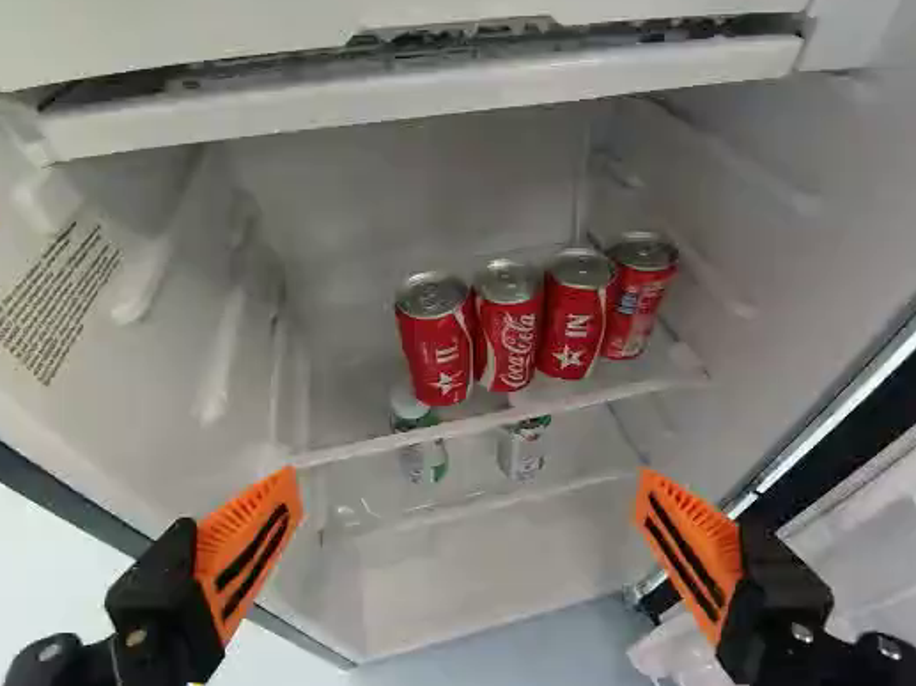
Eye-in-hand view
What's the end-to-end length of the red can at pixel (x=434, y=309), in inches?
Roughly 4.2 in.
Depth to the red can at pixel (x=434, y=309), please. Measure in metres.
Roughly 0.299 m.
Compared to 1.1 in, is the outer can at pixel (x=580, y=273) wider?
Yes.
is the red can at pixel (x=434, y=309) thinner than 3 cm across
No.
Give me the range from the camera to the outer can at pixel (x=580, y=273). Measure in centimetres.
Roughly 31.8 cm.
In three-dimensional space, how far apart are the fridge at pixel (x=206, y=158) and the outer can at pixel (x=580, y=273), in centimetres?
Roughly 31.1 cm.
